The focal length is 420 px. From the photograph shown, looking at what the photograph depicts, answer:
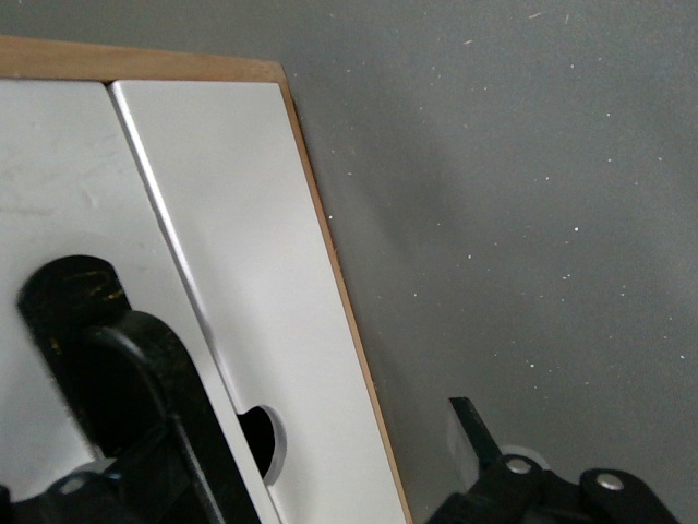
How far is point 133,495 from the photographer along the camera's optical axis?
0.102m

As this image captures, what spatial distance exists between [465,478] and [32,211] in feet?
0.482

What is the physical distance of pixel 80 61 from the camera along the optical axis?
0.135 metres

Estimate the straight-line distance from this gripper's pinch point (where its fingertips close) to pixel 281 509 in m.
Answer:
0.049

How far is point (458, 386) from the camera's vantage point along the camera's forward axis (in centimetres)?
25.1

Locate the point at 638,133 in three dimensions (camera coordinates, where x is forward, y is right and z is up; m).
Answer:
(0.172, 0.118, 0.055)

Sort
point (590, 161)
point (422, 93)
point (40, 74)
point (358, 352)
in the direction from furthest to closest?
1. point (358, 352)
2. point (422, 93)
3. point (590, 161)
4. point (40, 74)

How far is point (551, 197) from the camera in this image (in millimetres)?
195

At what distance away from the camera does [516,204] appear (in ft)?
0.664

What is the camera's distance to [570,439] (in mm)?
231

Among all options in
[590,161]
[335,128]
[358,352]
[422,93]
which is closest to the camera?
[590,161]

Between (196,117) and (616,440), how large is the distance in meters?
0.257

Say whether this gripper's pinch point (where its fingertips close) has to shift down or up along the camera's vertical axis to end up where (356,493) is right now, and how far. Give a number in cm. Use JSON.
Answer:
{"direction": "down", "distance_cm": 6.2}

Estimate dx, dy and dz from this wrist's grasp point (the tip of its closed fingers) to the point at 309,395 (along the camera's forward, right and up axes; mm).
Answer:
(41, -11, -1)

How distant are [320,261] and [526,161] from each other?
0.374ft

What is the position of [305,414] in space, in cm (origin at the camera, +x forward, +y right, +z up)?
(20.2, -2.2, -7.1)

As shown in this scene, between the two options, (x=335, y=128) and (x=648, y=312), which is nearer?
(x=648, y=312)

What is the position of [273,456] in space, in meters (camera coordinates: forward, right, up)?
(0.180, -0.034, -0.081)

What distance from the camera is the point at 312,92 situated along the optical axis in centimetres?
22.8

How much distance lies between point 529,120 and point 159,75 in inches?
6.11

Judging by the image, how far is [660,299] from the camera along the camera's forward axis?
0.189 metres

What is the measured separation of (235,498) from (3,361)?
78 millimetres

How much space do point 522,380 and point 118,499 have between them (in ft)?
0.658

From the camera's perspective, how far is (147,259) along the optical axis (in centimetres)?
14.5

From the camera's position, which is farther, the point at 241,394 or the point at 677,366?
the point at 677,366

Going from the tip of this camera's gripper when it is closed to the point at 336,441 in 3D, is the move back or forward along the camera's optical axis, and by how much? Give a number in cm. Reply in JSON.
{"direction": "forward", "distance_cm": 5.6}

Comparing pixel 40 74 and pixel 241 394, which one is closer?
pixel 40 74
